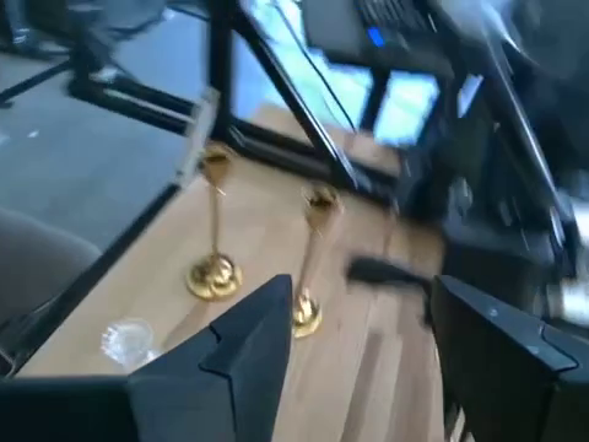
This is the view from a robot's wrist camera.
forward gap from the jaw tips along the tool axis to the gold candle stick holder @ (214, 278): 33.2 cm
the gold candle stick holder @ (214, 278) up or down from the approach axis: down
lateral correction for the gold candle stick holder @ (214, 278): left 15.5 cm
